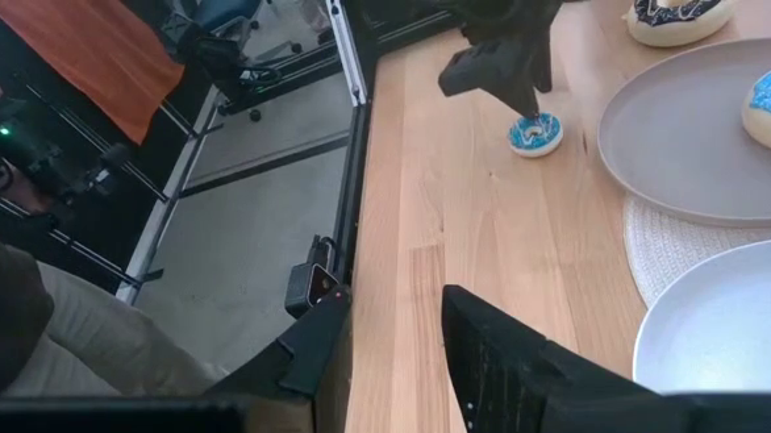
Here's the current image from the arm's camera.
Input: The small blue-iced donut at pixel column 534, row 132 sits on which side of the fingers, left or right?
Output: right
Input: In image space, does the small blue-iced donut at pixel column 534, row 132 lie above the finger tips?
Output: yes
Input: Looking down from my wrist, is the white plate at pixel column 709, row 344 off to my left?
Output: no
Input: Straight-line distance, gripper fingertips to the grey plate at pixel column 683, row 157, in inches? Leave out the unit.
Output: 13.7
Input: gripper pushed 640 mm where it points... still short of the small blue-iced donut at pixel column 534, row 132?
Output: no
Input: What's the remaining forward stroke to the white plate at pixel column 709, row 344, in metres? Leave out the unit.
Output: 0.125
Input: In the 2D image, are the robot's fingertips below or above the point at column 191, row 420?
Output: above
